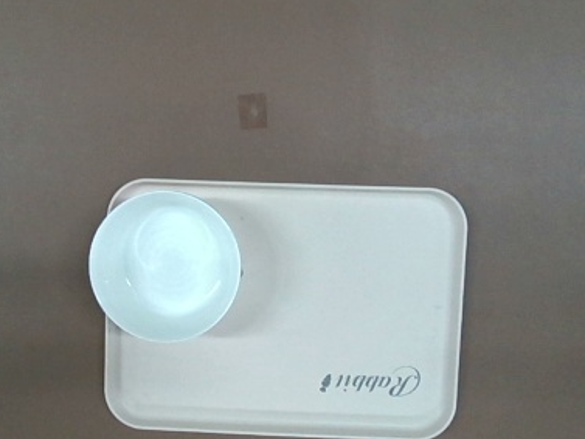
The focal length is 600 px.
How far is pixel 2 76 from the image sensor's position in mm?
498

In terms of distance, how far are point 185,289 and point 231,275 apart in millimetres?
44

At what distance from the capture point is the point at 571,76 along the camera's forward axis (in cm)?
52.9

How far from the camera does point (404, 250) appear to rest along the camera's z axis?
52.7 cm

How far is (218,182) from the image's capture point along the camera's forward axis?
514 millimetres

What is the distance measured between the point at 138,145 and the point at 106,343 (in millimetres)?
177

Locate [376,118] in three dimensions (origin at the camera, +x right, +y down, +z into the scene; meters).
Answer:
(0.070, -0.085, 0.521)

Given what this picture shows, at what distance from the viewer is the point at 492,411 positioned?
54.2cm

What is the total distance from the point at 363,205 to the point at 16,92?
1.034 ft

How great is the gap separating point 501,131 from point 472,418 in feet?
0.820

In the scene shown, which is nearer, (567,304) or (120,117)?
(120,117)

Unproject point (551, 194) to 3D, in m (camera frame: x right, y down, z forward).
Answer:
(0.219, -0.021, 0.534)

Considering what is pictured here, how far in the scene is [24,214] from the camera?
506 millimetres

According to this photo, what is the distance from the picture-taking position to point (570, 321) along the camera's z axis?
0.542 m

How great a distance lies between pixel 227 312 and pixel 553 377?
0.289 metres

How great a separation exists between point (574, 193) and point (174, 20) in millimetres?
371

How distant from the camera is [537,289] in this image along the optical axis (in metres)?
0.539

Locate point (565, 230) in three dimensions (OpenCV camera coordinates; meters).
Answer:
(0.231, 0.009, 0.537)

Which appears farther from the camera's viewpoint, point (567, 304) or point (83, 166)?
point (567, 304)

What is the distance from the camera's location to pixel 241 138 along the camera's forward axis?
1.687ft
